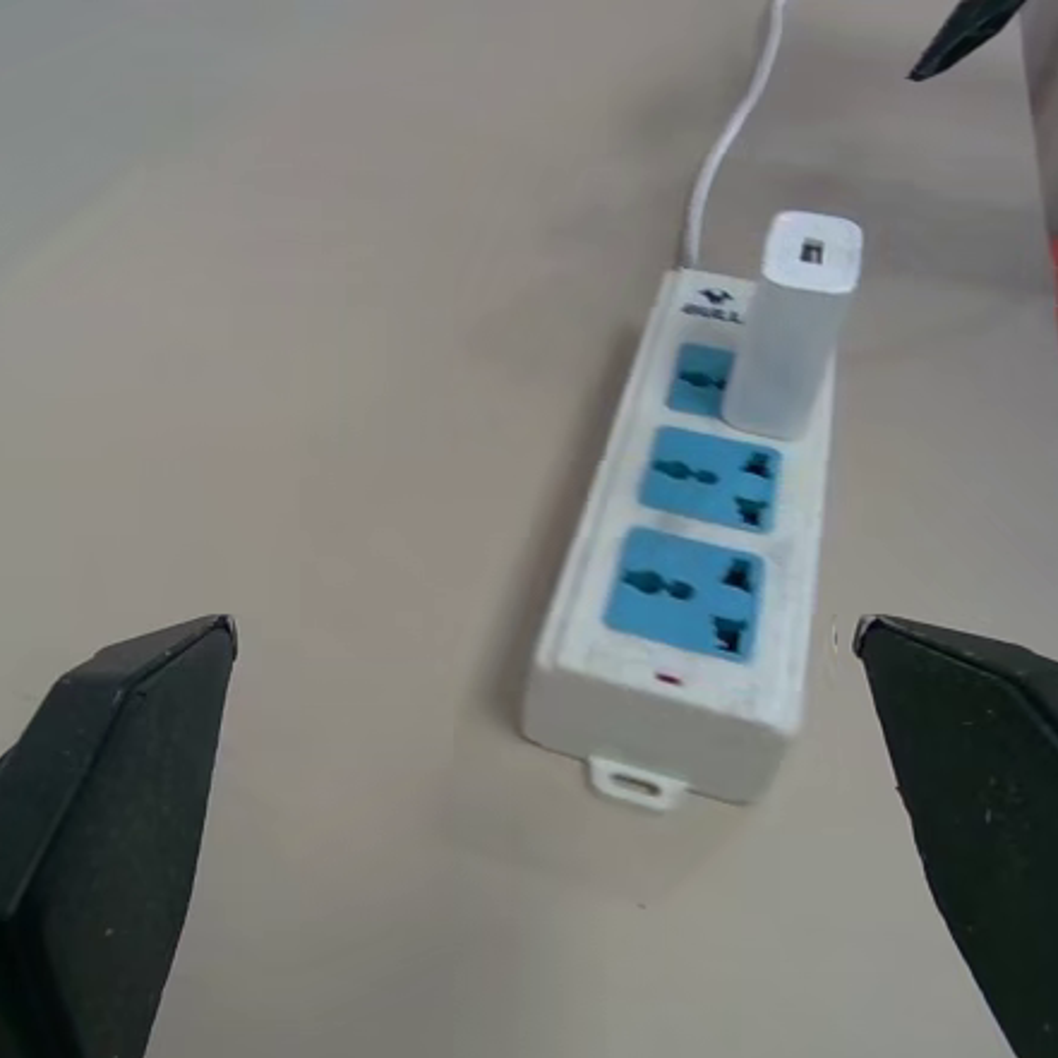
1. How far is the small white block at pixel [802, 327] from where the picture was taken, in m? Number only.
0.224
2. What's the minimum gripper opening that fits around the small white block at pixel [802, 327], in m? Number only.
0.022
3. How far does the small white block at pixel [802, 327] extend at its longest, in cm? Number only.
5.6
